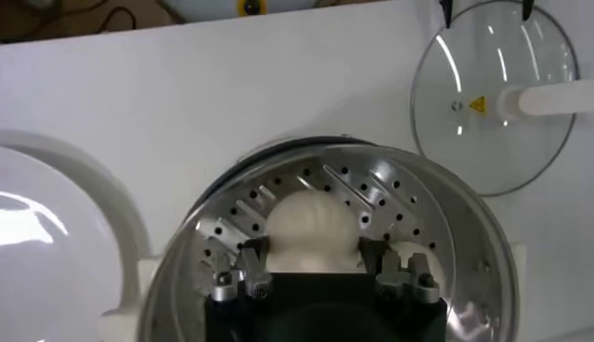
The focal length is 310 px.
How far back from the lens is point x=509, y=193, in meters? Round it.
0.51

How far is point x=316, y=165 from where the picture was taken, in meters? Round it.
0.28

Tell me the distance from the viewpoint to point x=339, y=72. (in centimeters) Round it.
43

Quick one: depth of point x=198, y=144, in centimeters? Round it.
41

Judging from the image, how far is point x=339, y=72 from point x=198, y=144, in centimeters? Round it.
22

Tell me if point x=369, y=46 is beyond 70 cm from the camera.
No

